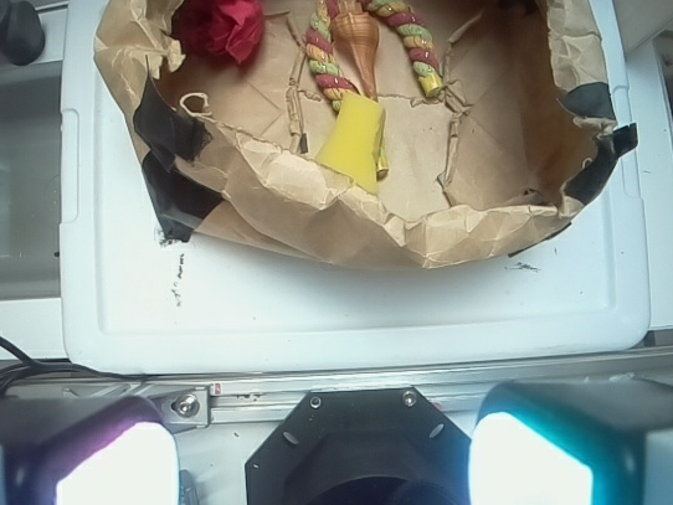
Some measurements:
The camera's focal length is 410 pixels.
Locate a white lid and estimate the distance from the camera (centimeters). (355, 309), 27 cm
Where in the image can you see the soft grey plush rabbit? No soft grey plush rabbit in view.
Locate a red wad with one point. (225, 16)
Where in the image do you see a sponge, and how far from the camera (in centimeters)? (353, 142), 25 cm
